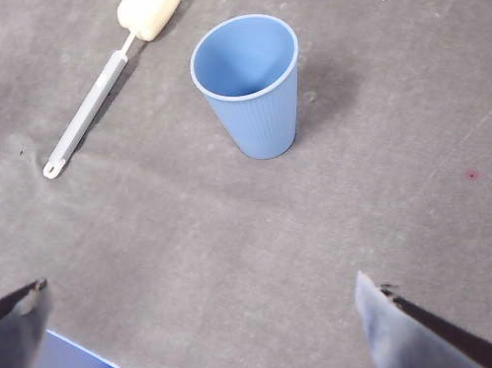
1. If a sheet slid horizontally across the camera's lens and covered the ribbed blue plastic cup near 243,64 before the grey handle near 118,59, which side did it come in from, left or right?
Right.
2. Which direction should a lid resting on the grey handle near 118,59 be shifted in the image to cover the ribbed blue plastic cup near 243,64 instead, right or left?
Right.
